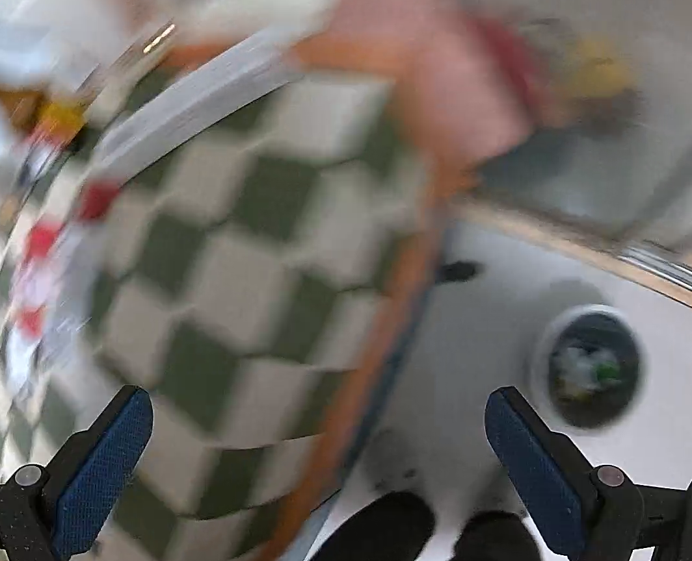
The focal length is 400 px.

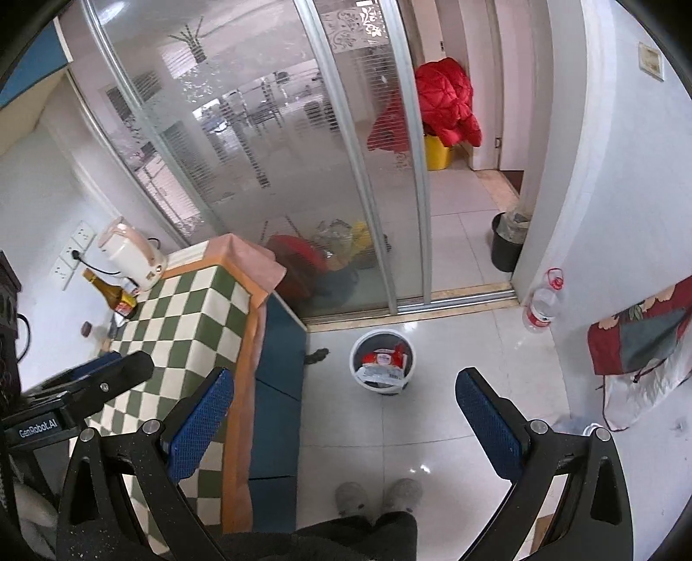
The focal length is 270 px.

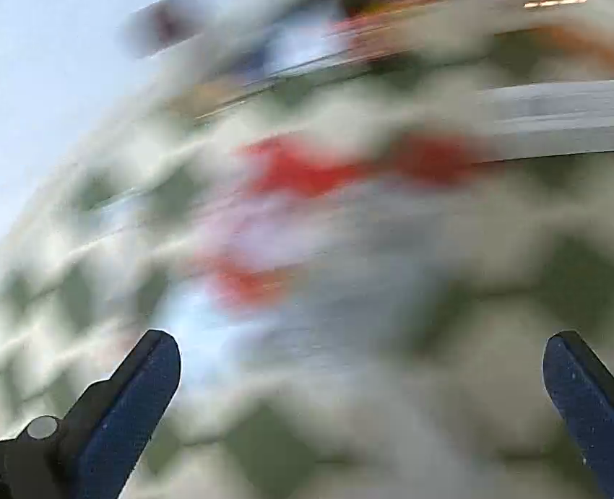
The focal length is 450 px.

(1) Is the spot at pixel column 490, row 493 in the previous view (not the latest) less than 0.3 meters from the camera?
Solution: Nope.
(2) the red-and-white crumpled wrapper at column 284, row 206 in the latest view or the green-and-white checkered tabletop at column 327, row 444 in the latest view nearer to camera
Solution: green-and-white checkered tabletop
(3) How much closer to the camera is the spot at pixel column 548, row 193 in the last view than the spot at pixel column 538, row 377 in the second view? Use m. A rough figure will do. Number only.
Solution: 0.57
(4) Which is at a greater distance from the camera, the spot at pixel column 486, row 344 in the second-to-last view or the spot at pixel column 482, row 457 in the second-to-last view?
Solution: spot at pixel column 486, row 344 in the second-to-last view
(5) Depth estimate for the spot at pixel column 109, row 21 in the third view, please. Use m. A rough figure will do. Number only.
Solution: 0.37
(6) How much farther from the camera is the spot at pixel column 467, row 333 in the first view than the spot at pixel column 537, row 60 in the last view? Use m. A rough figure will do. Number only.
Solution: 0.46
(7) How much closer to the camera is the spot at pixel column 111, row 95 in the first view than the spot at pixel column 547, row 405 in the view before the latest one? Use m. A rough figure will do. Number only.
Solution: 0.36
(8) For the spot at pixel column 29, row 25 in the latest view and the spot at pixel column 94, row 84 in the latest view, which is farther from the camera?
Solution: spot at pixel column 94, row 84 in the latest view
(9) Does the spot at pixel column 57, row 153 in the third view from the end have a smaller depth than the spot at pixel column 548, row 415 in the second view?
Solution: Yep.
